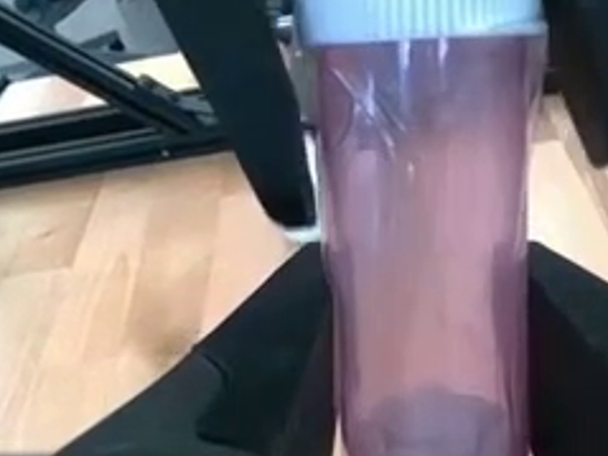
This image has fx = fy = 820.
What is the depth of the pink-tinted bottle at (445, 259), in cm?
9.0
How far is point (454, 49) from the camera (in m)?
0.080
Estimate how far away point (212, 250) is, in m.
0.521
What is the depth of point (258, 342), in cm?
7.4
